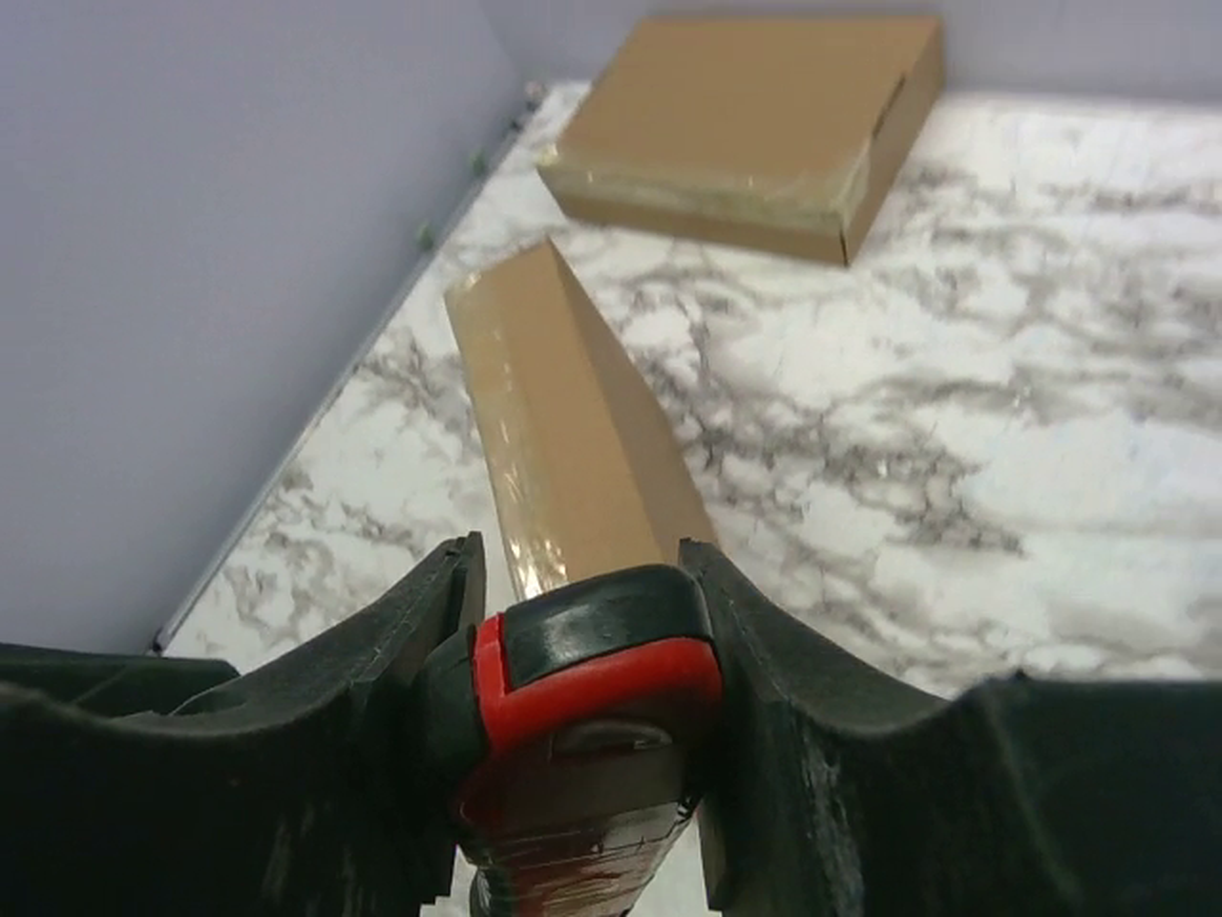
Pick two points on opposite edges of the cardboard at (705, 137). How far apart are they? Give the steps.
Physical size ≈ 27.3 cm
Edges: (562, 136), (913, 140)
Size in pixels = sqrt((913 - 562)^2 + (140 - 136)^2) = 351 px
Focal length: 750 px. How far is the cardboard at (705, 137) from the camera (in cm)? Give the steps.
Depth = focal length * physical size / size in pixels = 750 * 27.3 / 351 = 58.3 cm
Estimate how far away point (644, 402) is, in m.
0.447
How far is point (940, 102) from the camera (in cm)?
56.8
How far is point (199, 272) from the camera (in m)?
0.599
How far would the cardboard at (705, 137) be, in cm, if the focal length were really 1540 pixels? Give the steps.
Depth = focal length * physical size / size in pixels = 1540 * 27.3 / 351 = 119.8 cm
